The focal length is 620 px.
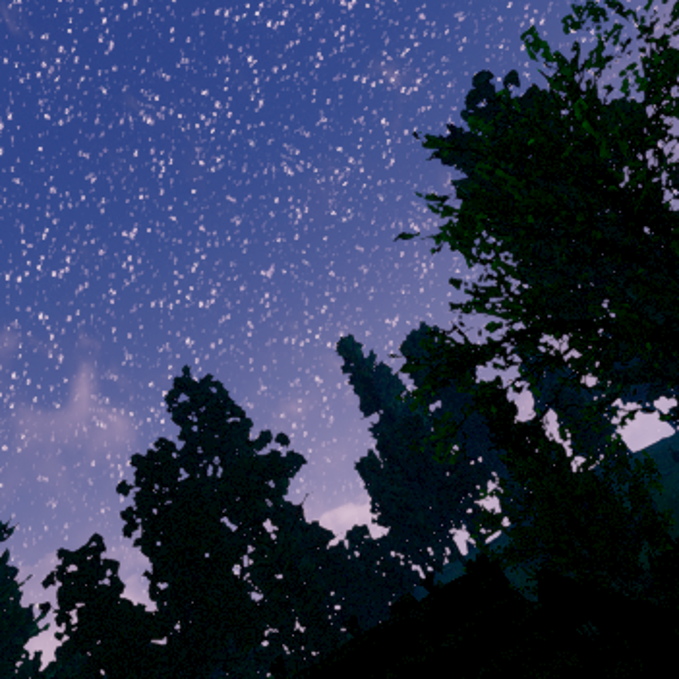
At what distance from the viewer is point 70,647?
6654 centimetres

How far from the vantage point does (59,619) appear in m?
65.2

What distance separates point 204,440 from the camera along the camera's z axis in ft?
271

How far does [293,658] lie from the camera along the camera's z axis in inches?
3038

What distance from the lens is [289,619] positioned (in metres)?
79.2

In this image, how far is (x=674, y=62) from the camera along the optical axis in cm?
975

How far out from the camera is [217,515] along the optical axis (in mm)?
72036

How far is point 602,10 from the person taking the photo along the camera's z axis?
11.7m

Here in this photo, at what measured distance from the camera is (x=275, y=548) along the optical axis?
232 ft
